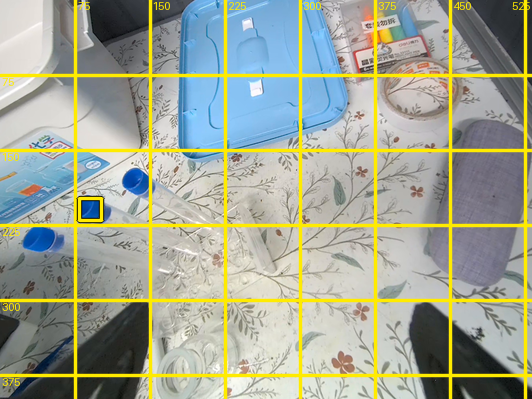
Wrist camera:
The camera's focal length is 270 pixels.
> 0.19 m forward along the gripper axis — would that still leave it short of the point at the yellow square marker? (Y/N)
N.
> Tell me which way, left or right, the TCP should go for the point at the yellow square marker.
Left.
